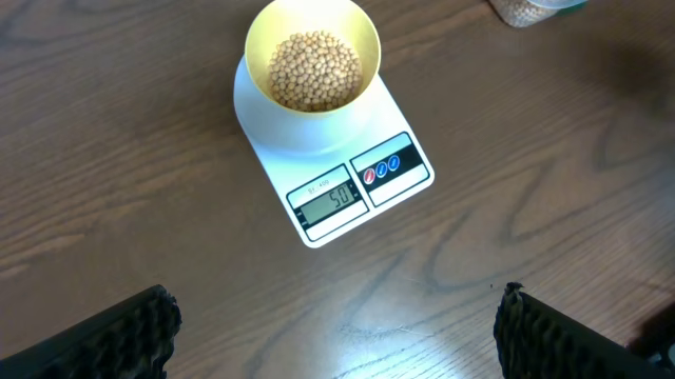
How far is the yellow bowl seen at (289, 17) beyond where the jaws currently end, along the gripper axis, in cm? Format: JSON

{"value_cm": 29}

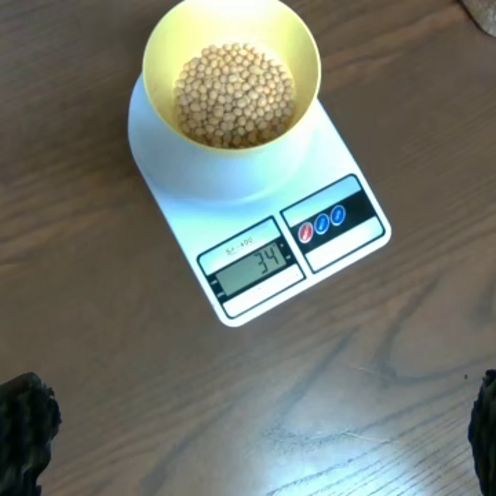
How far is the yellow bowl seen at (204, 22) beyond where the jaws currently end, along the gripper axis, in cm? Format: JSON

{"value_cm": 29}

